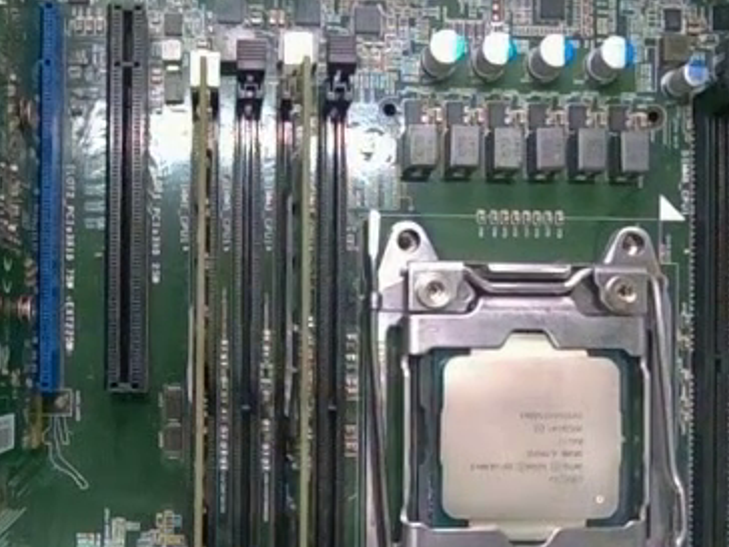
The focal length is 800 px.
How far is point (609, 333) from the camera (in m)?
0.189
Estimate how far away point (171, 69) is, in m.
0.191
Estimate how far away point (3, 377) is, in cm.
15.4
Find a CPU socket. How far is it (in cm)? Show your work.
Pixel: (525, 491)
Edge pixels: (365, 430), (673, 430)
Size in the image = 673 − 365 = 308 px
Actual size ≈ 7.6 cm
Depth = focal length × actual size / size in the image = 800 × 7.6 / 308 = 19.7 cm
